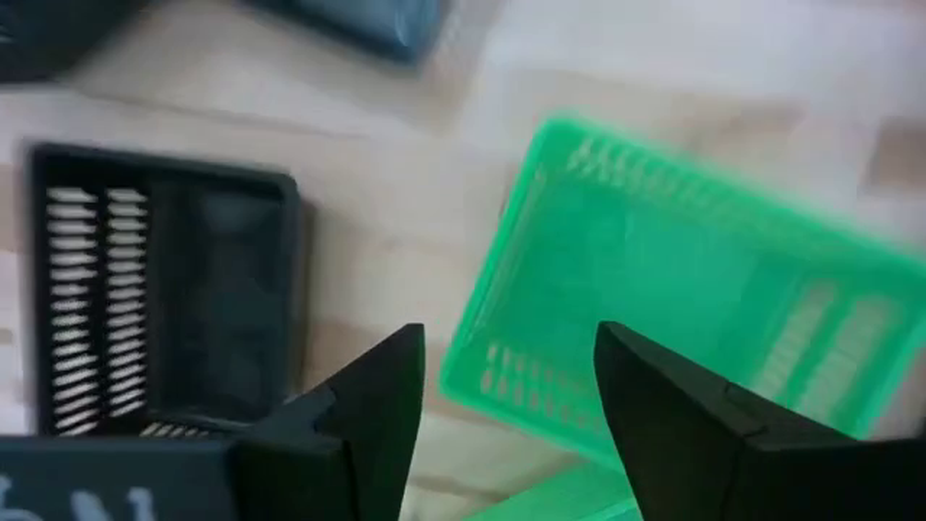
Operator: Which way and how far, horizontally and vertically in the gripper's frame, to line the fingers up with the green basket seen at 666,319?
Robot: Right: 0.090 meters / down: 0.053 meters
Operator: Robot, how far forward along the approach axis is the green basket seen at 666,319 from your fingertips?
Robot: 0.113 meters
